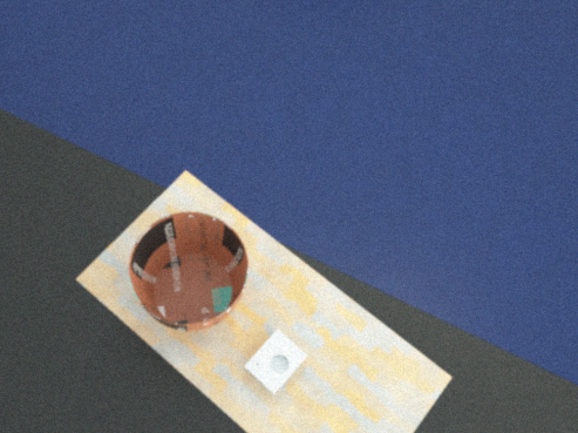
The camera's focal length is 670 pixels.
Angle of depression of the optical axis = 65 degrees
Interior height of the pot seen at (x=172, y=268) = 12.5 cm
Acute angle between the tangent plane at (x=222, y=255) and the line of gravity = 20 degrees
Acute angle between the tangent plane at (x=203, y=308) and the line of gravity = 90 degrees
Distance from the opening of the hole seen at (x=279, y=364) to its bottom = 1.5 cm
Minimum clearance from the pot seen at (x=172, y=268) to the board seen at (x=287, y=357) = 8.0 cm
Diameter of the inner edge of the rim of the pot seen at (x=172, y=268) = 19.5 cm
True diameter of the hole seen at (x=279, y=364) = 3.3 cm
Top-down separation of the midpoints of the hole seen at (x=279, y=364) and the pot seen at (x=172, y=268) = 20.4 cm
